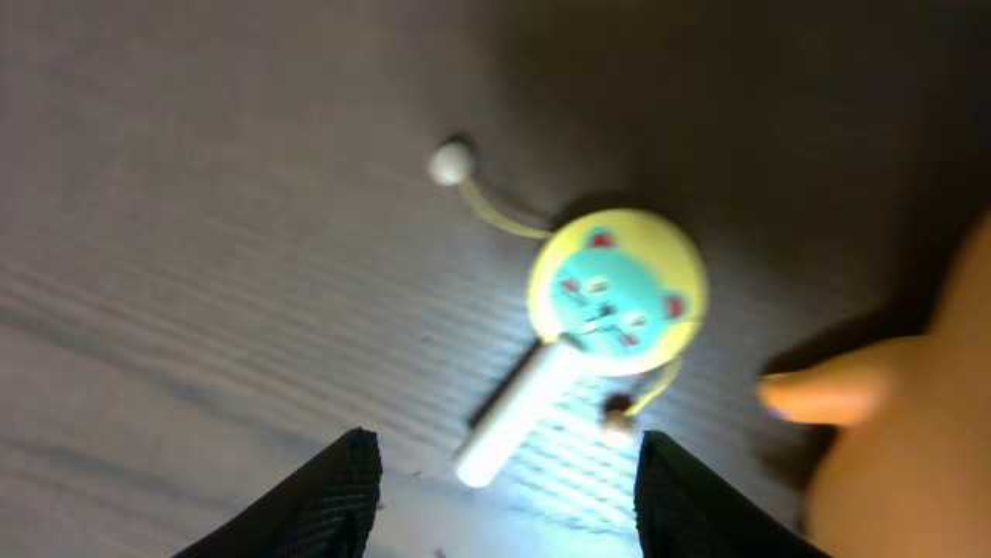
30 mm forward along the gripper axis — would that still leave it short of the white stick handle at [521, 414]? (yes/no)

yes

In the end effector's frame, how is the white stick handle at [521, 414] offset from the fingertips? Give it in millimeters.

right: 7, down: 39, forward: 57

